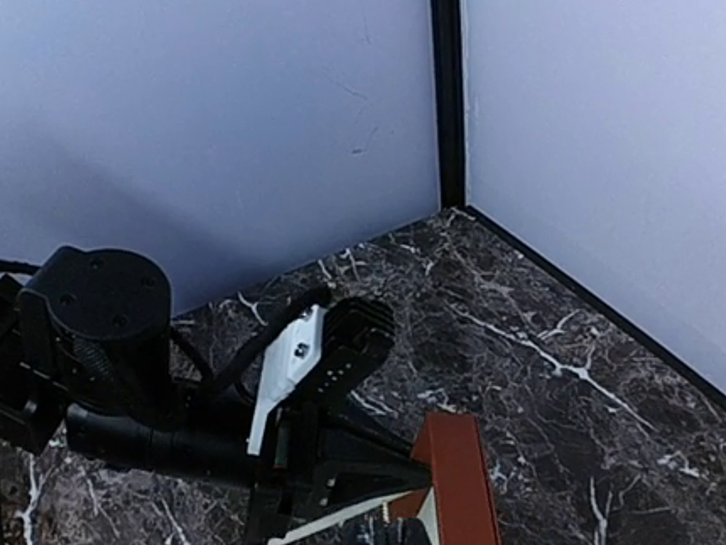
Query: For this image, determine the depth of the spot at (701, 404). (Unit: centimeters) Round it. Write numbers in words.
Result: Fifty-two centimetres
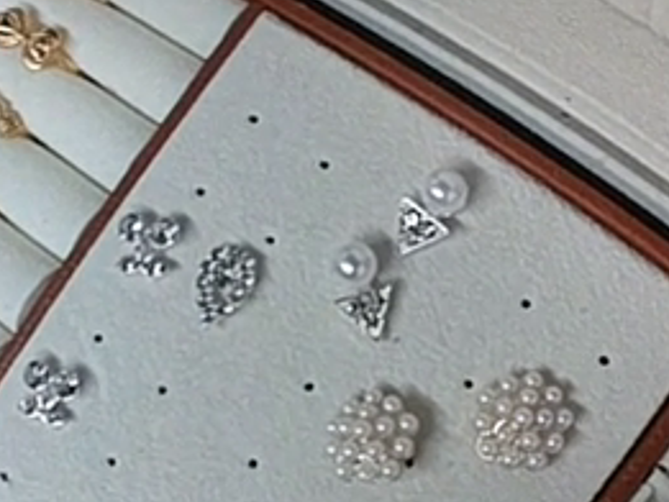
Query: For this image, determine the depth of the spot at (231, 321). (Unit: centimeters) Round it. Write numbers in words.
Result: Thirteen centimetres
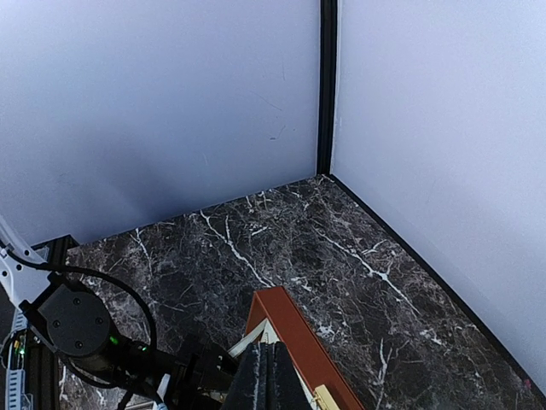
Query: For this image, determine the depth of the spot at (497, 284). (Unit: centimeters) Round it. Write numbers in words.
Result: Thirty-eight centimetres
